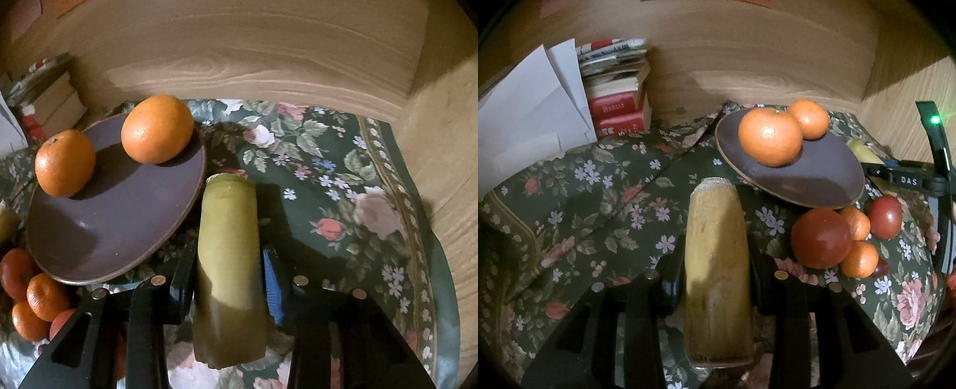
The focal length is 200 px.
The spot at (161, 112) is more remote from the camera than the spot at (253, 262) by 4 centimeters.
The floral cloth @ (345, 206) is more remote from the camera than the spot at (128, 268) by 5 centimeters.
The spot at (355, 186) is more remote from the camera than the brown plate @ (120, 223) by 3 centimeters.
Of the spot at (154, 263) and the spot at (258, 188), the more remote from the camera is the spot at (258, 188).
